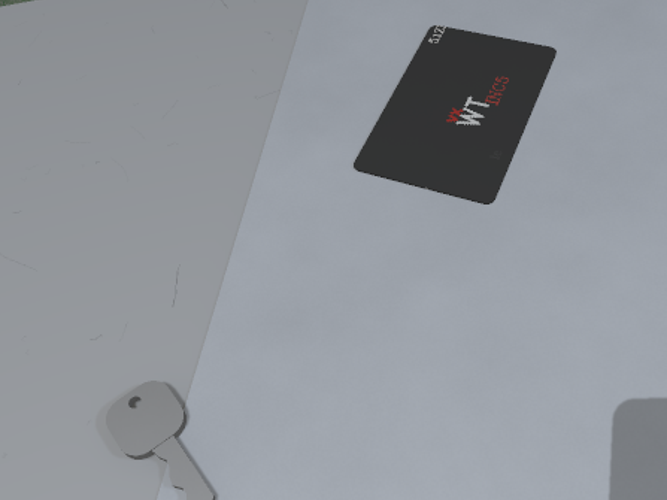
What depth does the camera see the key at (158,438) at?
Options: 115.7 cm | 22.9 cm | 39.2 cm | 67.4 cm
22.9 cm

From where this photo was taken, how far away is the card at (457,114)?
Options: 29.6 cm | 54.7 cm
29.6 cm

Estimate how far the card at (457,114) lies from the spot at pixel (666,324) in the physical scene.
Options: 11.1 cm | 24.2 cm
11.1 cm

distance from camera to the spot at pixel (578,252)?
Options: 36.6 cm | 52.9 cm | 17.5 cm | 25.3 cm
25.3 cm

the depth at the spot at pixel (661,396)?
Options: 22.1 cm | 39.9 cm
22.1 cm

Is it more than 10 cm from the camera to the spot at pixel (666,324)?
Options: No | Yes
Yes

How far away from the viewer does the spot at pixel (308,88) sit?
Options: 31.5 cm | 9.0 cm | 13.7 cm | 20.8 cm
31.5 cm

